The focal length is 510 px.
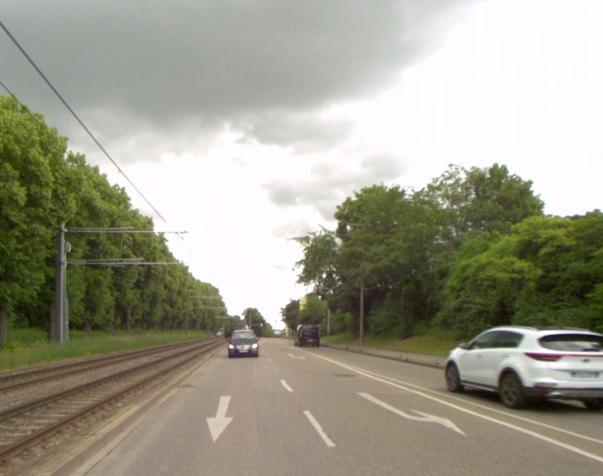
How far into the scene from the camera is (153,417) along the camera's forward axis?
30.7 ft

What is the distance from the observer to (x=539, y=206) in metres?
44.7

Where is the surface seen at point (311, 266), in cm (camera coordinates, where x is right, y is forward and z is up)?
(66, 5588, -330)

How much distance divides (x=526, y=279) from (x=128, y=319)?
46678 millimetres

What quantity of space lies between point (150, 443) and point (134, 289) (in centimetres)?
4847

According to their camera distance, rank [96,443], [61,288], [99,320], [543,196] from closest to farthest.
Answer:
1. [96,443]
2. [61,288]
3. [99,320]
4. [543,196]

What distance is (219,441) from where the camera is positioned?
7.16 m

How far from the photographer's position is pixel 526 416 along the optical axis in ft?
31.9

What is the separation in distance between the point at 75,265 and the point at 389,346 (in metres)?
23.0

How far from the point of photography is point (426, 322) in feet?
130

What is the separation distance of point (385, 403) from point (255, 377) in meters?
6.74

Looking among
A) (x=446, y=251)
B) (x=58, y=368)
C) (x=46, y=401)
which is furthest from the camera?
(x=446, y=251)

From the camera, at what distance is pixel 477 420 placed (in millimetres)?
8981

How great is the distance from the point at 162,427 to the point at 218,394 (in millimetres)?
4476

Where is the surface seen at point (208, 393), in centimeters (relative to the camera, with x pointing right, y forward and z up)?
(-255, 1307, -414)

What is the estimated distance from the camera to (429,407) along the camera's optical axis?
10.3 metres

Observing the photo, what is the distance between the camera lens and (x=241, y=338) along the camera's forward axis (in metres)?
28.9

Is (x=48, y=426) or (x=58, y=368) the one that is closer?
(x=48, y=426)

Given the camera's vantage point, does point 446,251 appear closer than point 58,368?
No

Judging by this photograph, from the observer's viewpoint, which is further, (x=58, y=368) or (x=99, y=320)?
(x=99, y=320)

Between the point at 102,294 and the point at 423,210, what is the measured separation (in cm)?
2646

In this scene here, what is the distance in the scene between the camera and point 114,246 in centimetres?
4194

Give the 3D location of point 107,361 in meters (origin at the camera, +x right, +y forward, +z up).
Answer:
(-11.14, 27.30, -6.95)
